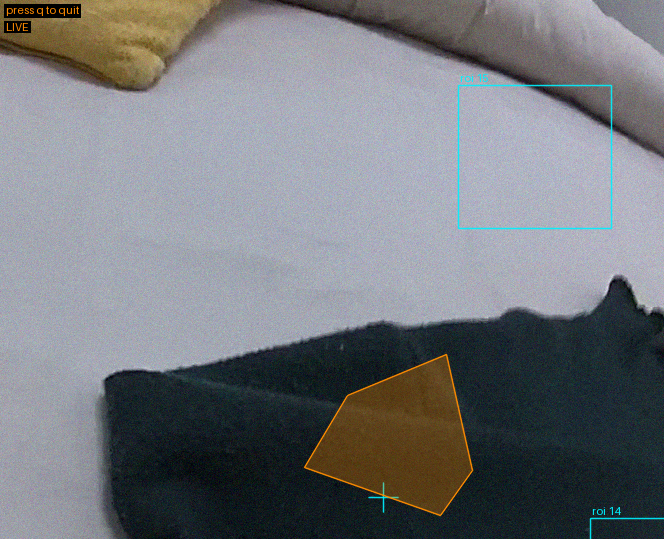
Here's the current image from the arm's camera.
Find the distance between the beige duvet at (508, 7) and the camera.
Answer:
0.586 metres
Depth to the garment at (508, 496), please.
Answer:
0.140 metres
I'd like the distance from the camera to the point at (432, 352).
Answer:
0.177 metres
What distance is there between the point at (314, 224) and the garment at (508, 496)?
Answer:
0.132 metres
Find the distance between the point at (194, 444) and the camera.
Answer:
0.119 metres
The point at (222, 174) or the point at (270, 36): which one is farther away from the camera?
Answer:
the point at (270, 36)
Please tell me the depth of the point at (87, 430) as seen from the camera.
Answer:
0.125 metres
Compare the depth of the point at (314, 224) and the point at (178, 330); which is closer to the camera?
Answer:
the point at (178, 330)
